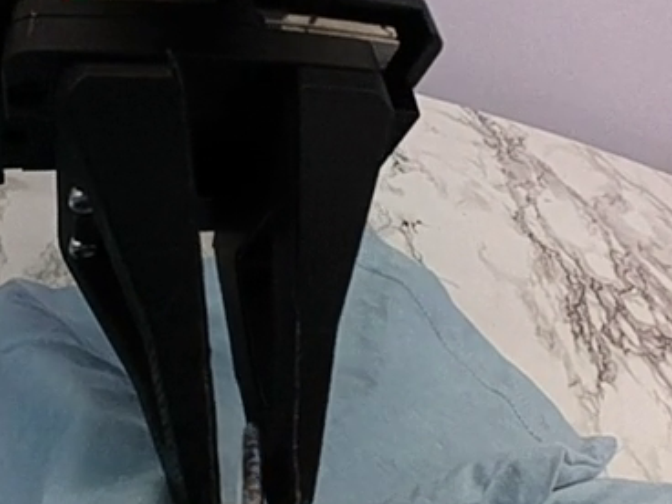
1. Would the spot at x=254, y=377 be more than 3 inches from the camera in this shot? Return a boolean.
True
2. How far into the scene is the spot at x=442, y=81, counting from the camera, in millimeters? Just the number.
635
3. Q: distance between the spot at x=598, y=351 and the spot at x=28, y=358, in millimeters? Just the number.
259
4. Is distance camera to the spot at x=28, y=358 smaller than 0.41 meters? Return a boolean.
True
